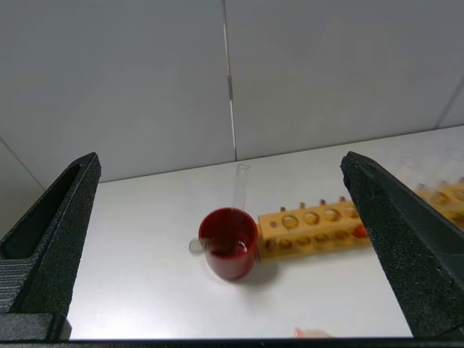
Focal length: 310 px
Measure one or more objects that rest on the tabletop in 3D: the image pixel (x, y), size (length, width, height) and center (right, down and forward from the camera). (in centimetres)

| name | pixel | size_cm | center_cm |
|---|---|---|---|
| red cup | [236, 231] | [8.5, 7.8, 8.1] | [-0.4, 11.2, 47.7] |

